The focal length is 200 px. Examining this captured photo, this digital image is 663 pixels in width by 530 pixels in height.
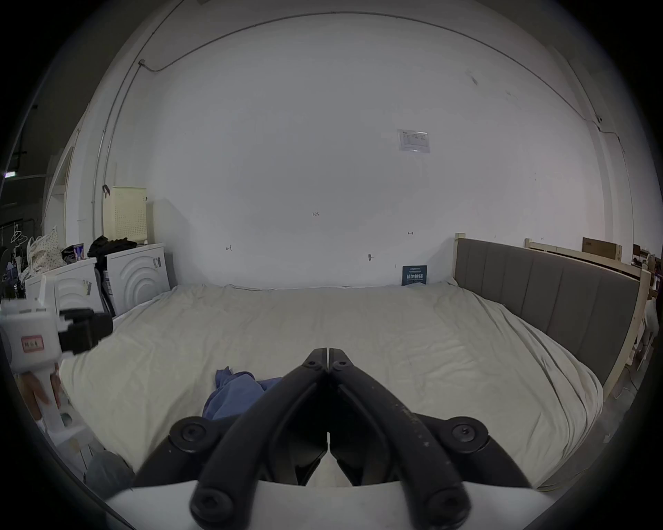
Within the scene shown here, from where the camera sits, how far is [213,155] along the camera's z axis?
44.94 inches

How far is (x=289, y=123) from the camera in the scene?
1085 millimetres

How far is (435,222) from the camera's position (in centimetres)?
117.4

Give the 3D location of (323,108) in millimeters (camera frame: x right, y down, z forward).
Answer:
(-55, -1067, 1054)

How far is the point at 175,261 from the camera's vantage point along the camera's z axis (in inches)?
52.14

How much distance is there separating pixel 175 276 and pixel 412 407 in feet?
6.055

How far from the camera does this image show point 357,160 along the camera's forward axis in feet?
3.700

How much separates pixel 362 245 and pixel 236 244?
867mm

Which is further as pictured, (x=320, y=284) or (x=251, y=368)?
(x=320, y=284)

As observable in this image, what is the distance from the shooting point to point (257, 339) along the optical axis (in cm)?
61.7

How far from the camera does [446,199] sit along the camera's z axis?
44.90 inches

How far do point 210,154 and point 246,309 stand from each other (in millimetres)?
1198

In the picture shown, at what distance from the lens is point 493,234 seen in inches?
45.21

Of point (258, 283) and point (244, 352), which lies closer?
point (244, 352)

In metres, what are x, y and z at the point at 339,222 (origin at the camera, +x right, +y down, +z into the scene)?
(0.049, -0.271, 1.210)

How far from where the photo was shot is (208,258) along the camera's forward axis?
1.299m

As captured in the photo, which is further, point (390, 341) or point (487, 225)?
point (487, 225)

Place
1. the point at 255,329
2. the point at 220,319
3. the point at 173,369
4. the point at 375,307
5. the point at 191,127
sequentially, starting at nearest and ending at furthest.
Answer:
the point at 173,369 → the point at 255,329 → the point at 220,319 → the point at 375,307 → the point at 191,127

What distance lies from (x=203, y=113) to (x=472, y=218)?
7.382 feet

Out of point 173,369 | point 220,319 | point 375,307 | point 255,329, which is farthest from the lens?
point 375,307

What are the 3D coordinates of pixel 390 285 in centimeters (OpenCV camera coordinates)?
(37.1, 12.6, 120.2)

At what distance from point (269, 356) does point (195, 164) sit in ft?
4.982
